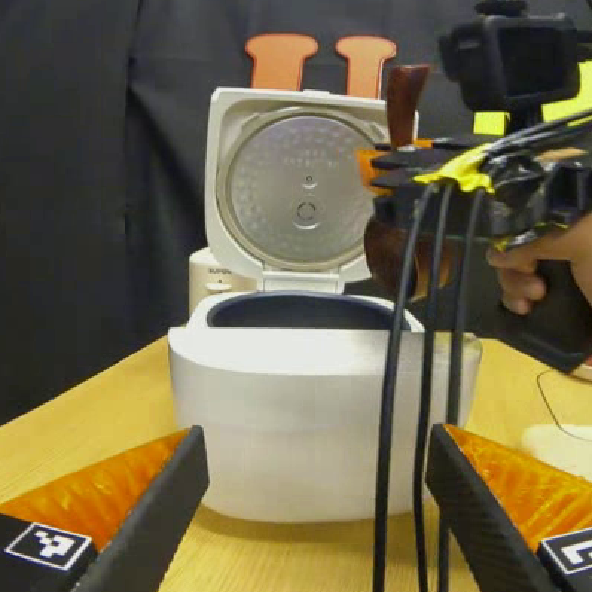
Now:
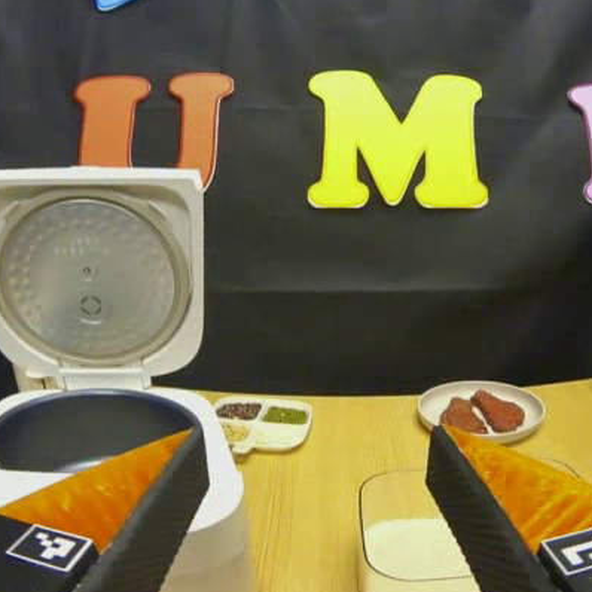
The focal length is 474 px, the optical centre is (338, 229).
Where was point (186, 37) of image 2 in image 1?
[349, 5]
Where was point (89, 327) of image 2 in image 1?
[301, 232]
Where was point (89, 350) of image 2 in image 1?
[295, 254]
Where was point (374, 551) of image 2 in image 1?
[536, 441]
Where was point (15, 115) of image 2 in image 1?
[186, 63]
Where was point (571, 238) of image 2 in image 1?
out of view
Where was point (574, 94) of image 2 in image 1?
out of view
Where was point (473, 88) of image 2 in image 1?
out of view
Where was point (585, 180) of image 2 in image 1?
out of view
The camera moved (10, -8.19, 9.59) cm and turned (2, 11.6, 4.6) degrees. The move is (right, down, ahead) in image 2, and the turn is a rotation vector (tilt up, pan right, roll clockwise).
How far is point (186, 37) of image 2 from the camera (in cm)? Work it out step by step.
Same point in image 1: (349, 5)
Lens distortion: too large to triangulate
Estimated depth: about 82.7 cm
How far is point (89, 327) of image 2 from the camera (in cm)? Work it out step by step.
Same point in image 1: (301, 232)
Lens distortion: too large to triangulate
Estimated depth: about 42.5 cm
